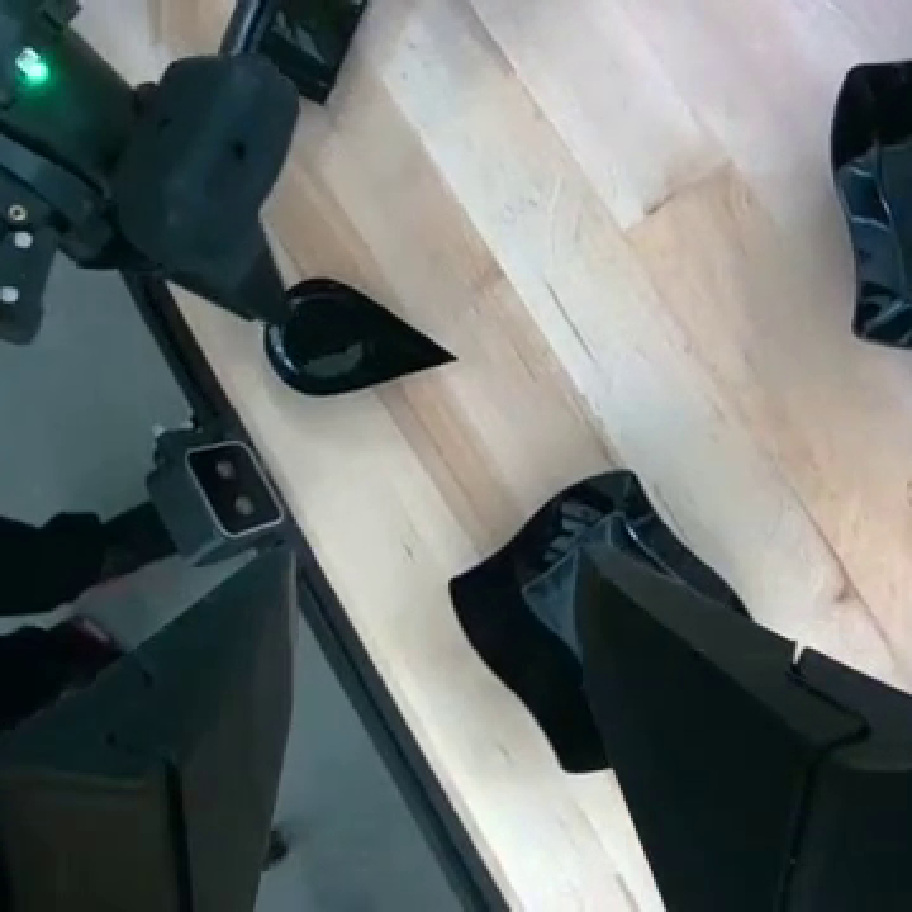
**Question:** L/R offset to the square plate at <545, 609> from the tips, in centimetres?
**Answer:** 5.3 cm to the right

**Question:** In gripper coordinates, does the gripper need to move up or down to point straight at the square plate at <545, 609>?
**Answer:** down

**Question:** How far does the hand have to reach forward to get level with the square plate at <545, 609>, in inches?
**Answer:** 6.7 in

